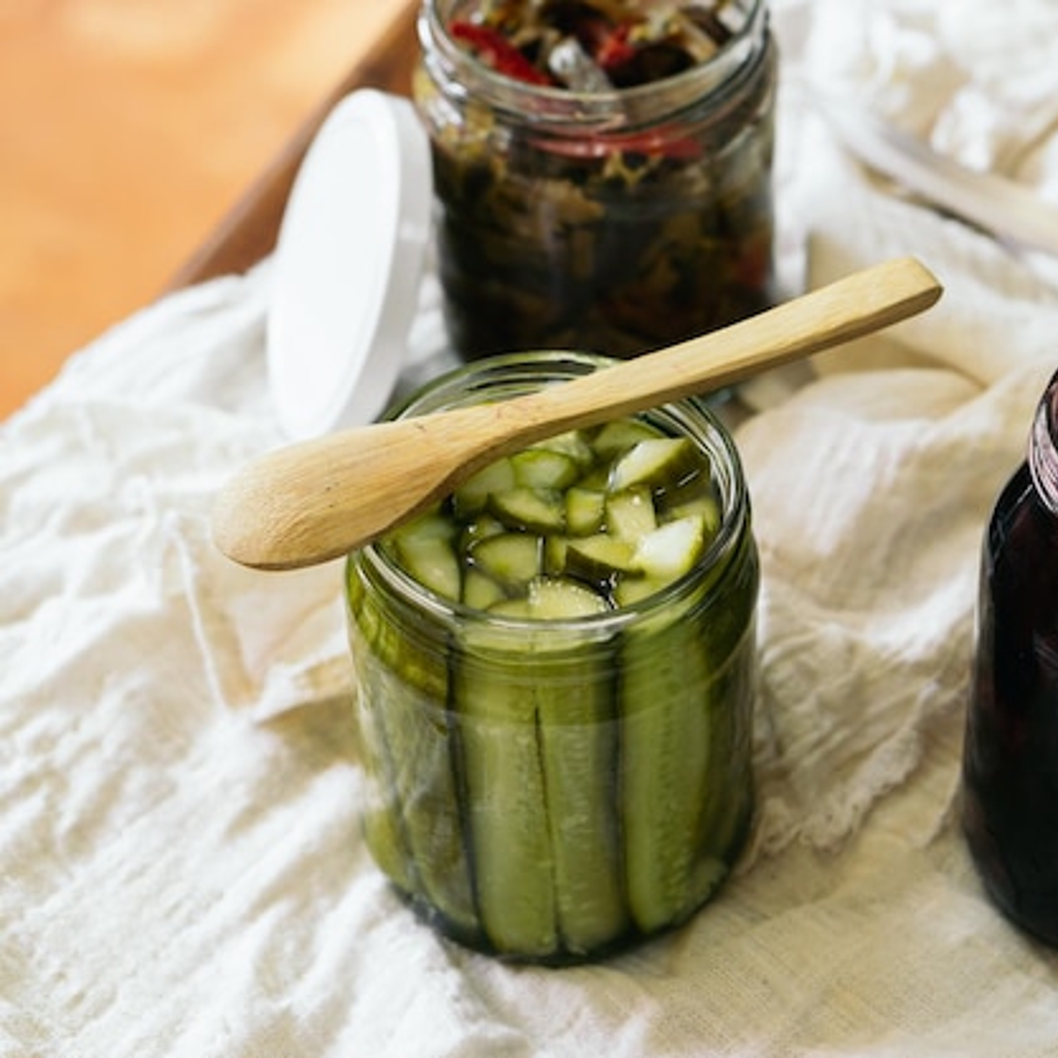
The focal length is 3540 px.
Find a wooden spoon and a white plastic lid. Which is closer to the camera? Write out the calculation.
Wooden spoon: at (465, 440), depth: about 72.3 cm
White plastic lid: at (348, 265), depth: about 87.4 cm
Compare the depths: 72.3 < 87.4
Closer to the camera: wooden spoon
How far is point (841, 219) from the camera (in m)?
0.928
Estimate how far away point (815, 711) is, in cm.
82.1
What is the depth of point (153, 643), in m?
0.831
